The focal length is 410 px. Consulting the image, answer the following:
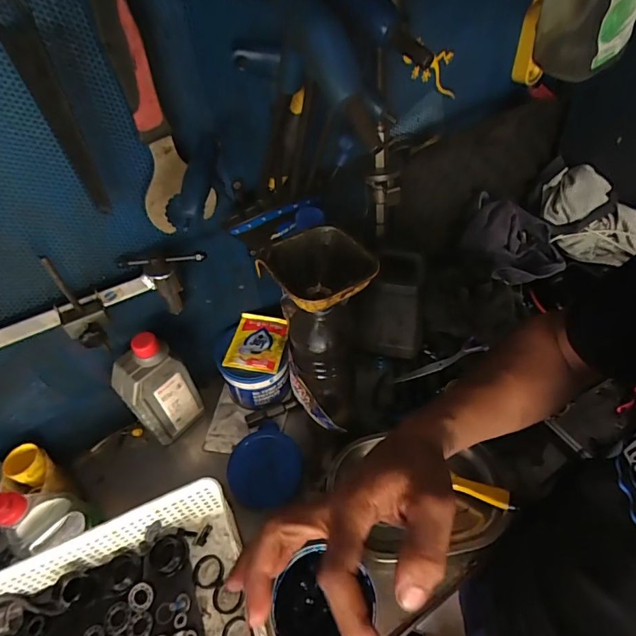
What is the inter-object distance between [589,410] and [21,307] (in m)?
0.741

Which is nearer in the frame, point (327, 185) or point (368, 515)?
point (368, 515)

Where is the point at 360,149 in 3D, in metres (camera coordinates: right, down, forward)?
(0.050, -0.197, 0.480)

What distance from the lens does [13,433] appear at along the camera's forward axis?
0.525m

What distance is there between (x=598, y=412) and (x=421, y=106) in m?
0.510

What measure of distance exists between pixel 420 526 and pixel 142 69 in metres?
0.415

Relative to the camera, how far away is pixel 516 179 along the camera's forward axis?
0.699 metres

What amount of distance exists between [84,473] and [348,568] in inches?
19.55

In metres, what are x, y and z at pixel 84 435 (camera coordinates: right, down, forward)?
(-0.333, 0.168, 0.590)

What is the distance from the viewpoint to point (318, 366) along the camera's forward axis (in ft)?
1.494

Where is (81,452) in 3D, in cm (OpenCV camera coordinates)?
(-34.1, 19.3, 59.7)

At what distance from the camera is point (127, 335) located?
53.7 cm

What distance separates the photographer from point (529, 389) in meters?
0.380

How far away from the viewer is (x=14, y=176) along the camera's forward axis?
0.378 metres

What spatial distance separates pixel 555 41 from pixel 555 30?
0.012 meters

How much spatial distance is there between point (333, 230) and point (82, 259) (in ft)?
0.906

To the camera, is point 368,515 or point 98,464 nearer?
point 368,515

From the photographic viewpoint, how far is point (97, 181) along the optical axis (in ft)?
1.271

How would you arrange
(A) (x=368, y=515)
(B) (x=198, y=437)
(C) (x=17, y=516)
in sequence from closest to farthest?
1. (A) (x=368, y=515)
2. (C) (x=17, y=516)
3. (B) (x=198, y=437)

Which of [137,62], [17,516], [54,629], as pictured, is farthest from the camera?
[54,629]

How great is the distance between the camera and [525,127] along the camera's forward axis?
0.620 metres

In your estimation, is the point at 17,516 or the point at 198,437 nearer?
the point at 17,516

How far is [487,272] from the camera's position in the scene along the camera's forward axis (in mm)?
623
